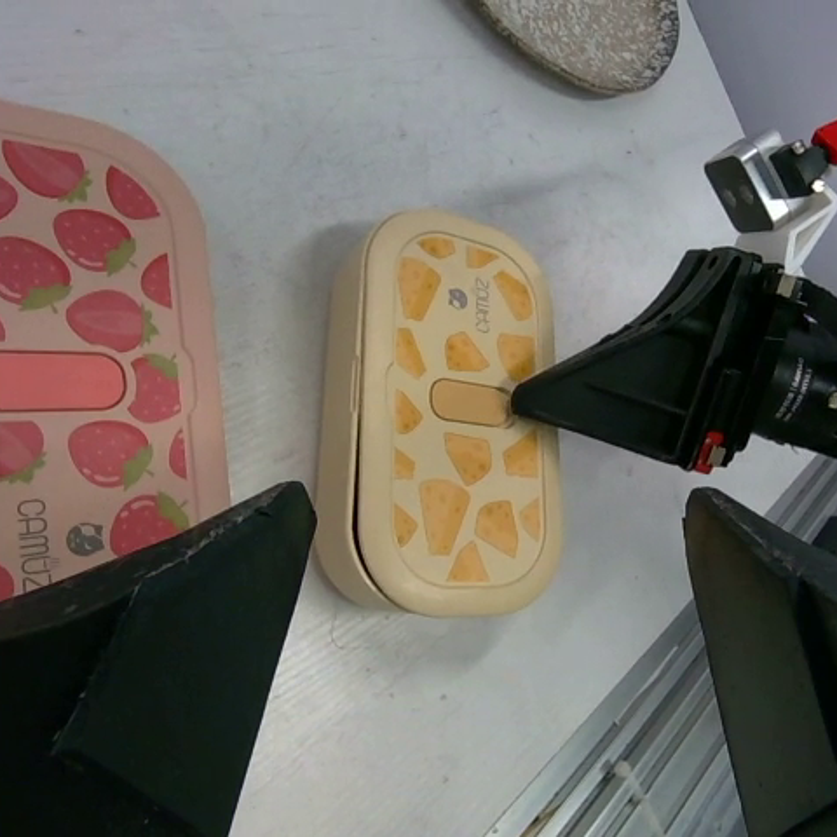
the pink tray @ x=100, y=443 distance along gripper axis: 2.0 inches
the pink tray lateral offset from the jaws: 5.1 inches left
